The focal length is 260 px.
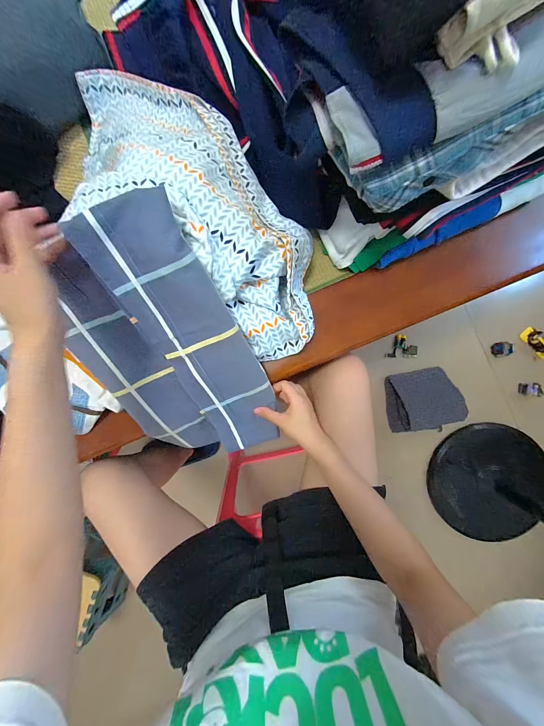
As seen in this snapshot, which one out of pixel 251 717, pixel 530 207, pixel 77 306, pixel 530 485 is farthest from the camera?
pixel 530 485

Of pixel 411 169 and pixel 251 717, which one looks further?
pixel 411 169

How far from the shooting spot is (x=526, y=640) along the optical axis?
20.1 cm

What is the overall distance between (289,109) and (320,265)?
0.235 meters

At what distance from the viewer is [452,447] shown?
900 millimetres

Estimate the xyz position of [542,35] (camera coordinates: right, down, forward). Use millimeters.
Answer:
(214, -259, 210)

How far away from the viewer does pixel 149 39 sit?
1.378 feet

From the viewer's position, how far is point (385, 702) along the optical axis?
0.644 feet

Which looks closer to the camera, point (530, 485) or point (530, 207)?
point (530, 207)

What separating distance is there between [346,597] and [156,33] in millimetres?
882

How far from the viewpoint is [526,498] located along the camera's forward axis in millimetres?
810

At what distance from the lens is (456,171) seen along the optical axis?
28.1 cm

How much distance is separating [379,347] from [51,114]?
0.981m

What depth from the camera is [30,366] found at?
0.792 ft

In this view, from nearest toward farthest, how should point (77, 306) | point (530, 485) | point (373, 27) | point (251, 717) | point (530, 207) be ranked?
point (251, 717)
point (373, 27)
point (77, 306)
point (530, 207)
point (530, 485)

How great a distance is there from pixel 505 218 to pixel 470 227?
0.203ft

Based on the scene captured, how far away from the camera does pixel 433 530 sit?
35.50 inches

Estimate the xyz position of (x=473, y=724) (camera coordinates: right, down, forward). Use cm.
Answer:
(12.2, 21.8, 16.0)

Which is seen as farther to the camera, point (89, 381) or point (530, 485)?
point (530, 485)

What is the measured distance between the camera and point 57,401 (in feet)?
0.869

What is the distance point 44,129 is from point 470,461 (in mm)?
1389

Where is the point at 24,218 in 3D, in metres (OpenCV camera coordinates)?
(-0.225, -0.131, 0.241)

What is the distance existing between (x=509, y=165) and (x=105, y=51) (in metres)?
0.705
